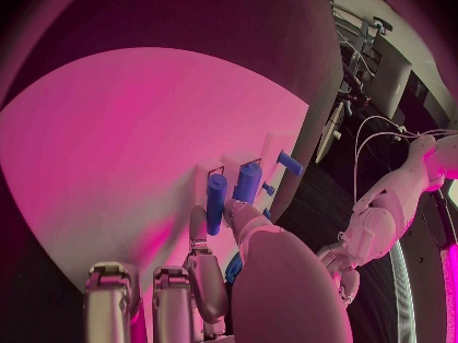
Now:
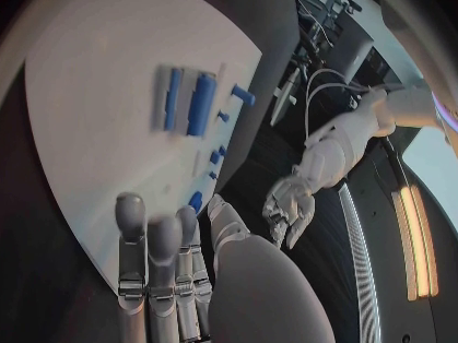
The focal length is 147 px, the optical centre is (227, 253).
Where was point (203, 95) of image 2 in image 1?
[245, 190]
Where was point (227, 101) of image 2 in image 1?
[273, 170]
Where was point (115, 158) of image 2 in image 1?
[152, 263]
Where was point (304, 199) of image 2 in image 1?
[348, 274]
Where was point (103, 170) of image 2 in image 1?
[141, 275]
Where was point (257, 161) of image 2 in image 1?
[302, 200]
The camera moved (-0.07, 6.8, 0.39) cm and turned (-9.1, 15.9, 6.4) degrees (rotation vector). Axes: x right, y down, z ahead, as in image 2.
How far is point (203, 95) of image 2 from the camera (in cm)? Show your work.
Same point in image 1: (245, 190)
Lens distortion: too large to triangulate
Depth: about 12.4 cm
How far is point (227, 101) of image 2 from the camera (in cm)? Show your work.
Same point in image 1: (273, 170)
Lens distortion: too large to triangulate
Depth: about 21.4 cm
